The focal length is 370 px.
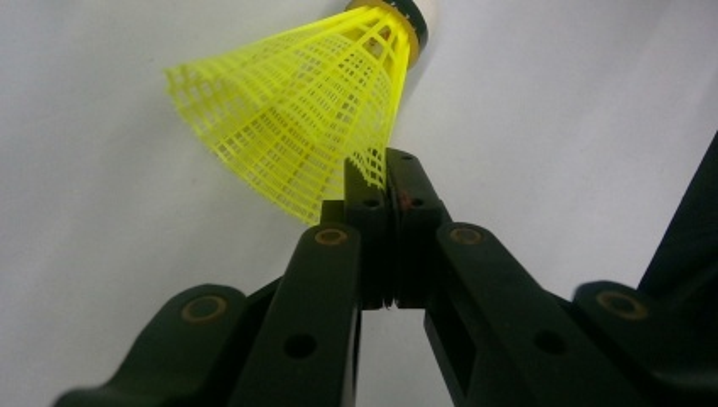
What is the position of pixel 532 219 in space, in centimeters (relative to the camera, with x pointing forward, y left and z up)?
(15.8, -7.4, -0.7)

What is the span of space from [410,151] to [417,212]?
5.9 centimetres

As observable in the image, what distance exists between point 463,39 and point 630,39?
0.09 meters

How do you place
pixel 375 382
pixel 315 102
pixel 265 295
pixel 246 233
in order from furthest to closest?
pixel 375 382 → pixel 246 233 → pixel 315 102 → pixel 265 295

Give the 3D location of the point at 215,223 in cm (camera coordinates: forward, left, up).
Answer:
(12.2, 4.8, -0.6)

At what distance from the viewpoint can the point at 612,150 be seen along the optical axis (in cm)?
16.6

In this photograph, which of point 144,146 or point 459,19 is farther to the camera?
point 459,19

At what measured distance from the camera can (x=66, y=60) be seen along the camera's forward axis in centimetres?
10.5

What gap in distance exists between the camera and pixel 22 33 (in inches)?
4.00

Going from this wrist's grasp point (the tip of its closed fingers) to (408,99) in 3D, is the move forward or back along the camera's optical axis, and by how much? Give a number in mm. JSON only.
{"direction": "forward", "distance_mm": 28}

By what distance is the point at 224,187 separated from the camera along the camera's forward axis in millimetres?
121

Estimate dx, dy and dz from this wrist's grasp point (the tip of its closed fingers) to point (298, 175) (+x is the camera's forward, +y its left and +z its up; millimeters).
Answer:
(3, 23, 4)

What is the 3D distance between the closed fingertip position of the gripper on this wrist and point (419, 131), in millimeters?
42

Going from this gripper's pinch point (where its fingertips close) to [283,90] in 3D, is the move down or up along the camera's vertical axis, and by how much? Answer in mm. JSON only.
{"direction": "up", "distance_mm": 26}

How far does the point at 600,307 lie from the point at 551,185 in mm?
111

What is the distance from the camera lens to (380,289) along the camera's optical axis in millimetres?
86

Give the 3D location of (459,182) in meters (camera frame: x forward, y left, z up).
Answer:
(0.146, -0.040, 0.009)

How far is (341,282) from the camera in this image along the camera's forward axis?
65 mm

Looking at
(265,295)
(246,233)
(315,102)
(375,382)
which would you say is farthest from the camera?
(375,382)

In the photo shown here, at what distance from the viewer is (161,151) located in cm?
11.5

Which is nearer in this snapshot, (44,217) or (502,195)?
(44,217)

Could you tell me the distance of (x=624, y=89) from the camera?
16.4 cm

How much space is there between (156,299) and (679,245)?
310mm

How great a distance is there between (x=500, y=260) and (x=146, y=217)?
0.344ft

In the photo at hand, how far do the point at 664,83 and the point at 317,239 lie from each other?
188mm

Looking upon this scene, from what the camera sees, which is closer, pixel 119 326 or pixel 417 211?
pixel 417 211

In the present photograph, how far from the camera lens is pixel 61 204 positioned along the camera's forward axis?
10.9cm
